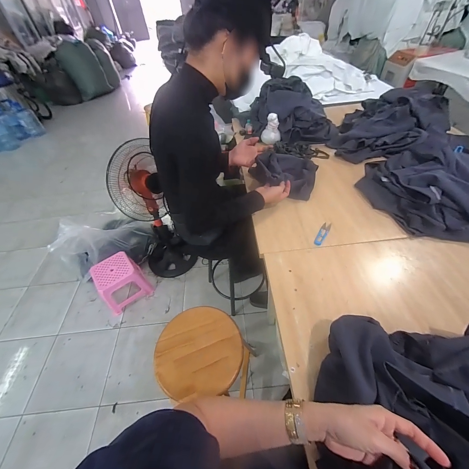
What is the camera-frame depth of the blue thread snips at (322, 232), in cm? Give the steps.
Opposite edges: (330, 223), (317, 246)
Actual size across the view ≈ 9.6 cm
Size in pixels = √((330 − 317)² + (246 − 223)²) = 26 px
Focal length ≈ 220 px
Depth = focal length × actual size ÷ size in pixels = 220 × 9.6 ÷ 26 = 81.2 cm
